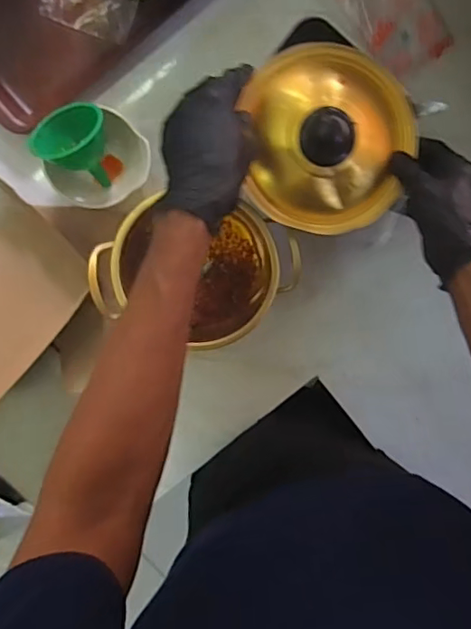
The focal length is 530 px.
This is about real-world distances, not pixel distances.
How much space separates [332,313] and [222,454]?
21.9 cm

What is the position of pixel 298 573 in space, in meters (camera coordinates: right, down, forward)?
(0.053, 0.203, 0.423)

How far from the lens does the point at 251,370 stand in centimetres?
66.8

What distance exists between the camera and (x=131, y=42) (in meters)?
0.60

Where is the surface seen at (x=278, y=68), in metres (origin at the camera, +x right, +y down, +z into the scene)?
(0.044, -0.236, 0.493)

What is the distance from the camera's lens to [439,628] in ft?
1.27

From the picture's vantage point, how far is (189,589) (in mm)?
407

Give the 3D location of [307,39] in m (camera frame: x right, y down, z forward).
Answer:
(0.071, -0.264, 0.490)

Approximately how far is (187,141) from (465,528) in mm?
379

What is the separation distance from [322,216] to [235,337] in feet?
0.57

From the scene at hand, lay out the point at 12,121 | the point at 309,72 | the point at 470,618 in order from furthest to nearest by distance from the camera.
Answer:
the point at 12,121, the point at 309,72, the point at 470,618

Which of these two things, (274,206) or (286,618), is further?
(274,206)

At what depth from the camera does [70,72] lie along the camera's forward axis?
0.61 meters

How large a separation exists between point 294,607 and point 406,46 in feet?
1.92

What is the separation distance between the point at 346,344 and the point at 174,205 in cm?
32.7

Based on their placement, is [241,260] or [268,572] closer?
[268,572]

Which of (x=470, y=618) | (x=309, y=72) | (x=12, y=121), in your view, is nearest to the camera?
(x=470, y=618)

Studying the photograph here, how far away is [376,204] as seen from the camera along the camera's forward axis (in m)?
0.51

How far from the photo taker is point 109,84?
24.18 inches

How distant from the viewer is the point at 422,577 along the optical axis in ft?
1.32

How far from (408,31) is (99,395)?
20.66 inches

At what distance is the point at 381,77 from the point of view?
489mm
